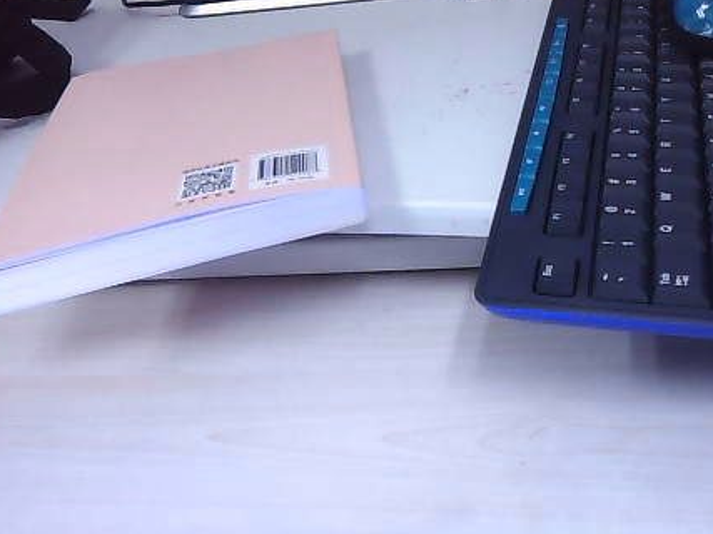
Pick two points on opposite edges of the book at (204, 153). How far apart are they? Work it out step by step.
Physical size ≈ 16.0 cm
Edge pixels: (4, 204), (349, 117)
Size in pixels = √((349 - 4)² + (204 - 117)²) = 356 px
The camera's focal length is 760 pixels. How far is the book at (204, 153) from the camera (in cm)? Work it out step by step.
Depth = focal length · physical size / size in pixels = 760 · 16.0 / 356 = 34.2 cm
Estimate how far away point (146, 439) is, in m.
0.321
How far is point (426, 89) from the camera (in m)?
0.423
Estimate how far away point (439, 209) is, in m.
0.329
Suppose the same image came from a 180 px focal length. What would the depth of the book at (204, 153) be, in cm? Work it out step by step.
Depth = focal length · physical size / size in pixels = 180 · 16.0 / 356 = 8.1 cm
